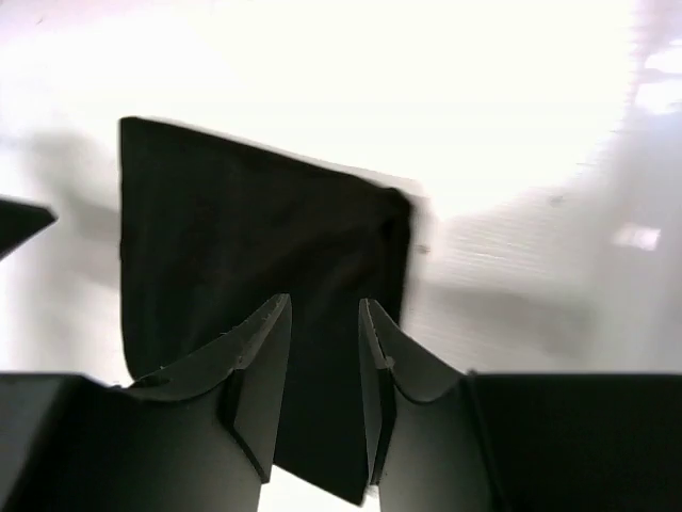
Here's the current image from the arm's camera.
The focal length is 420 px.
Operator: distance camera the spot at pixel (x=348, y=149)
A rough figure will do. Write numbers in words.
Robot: twenty-six centimetres
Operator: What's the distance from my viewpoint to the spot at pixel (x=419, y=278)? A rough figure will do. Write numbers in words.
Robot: twenty-five centimetres
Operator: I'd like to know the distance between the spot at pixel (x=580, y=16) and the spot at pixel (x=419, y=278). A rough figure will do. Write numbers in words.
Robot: fifteen centimetres
